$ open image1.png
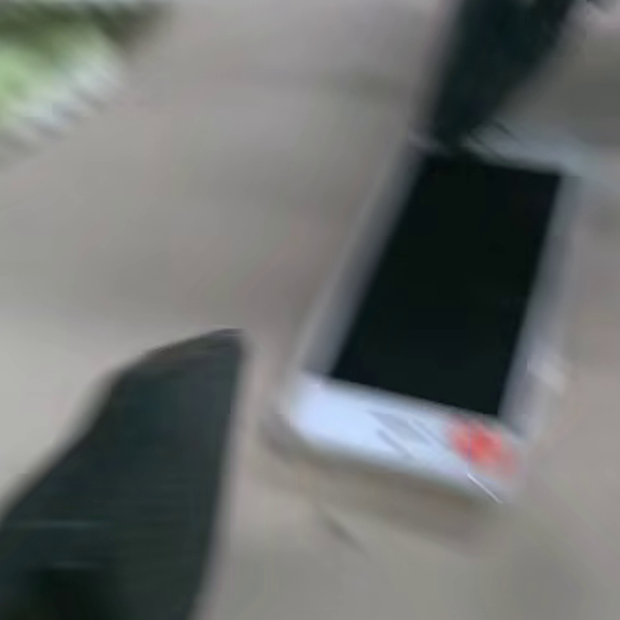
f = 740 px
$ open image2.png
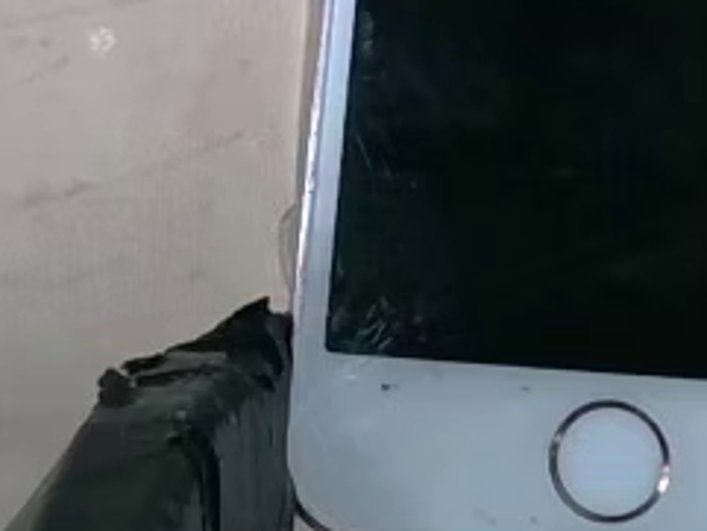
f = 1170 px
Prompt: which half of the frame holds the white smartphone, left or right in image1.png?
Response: Right.

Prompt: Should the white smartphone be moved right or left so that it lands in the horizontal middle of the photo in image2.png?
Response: Left.

